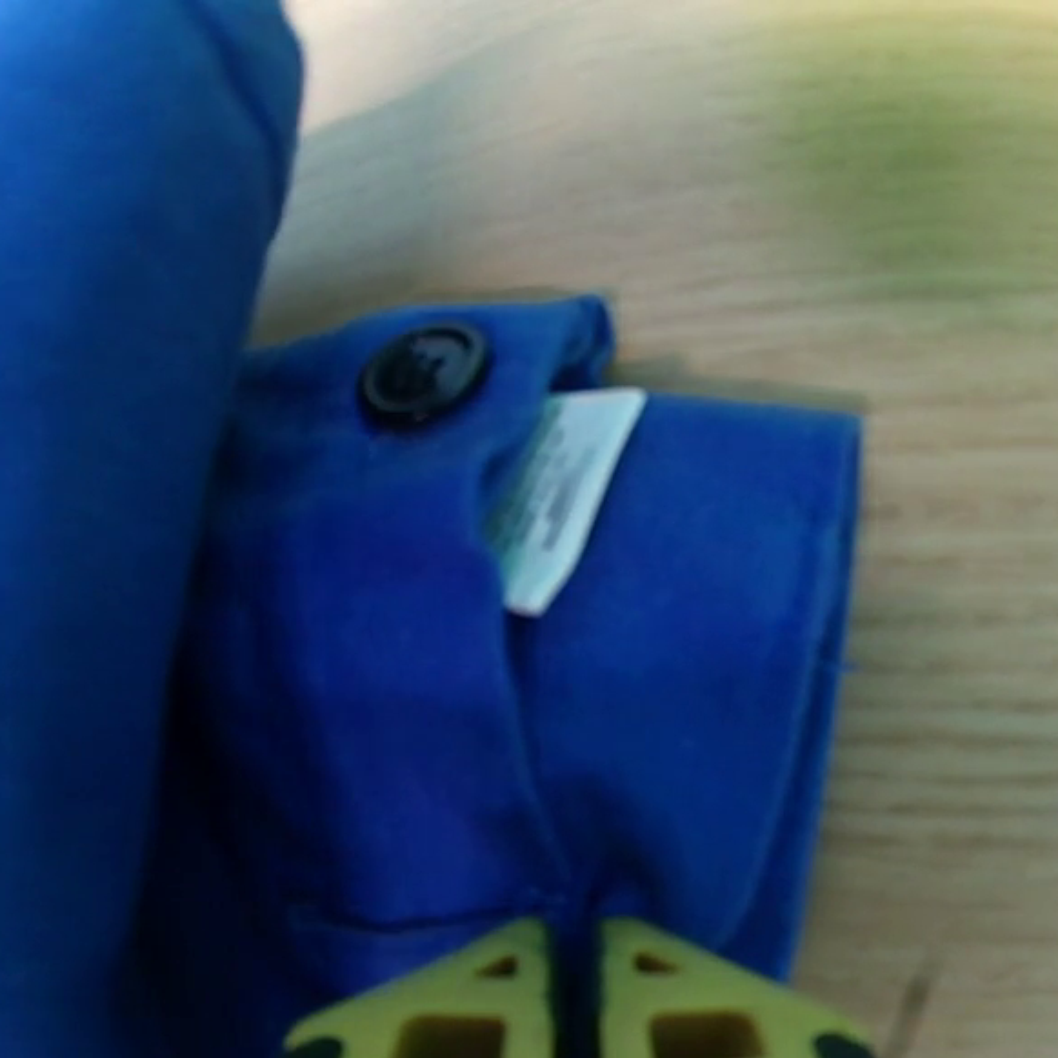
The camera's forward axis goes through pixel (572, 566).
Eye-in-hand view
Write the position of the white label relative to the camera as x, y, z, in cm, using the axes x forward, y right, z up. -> (10.3, -0.3, 1.1)
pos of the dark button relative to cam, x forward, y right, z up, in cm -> (10.8, -2.3, 2.9)
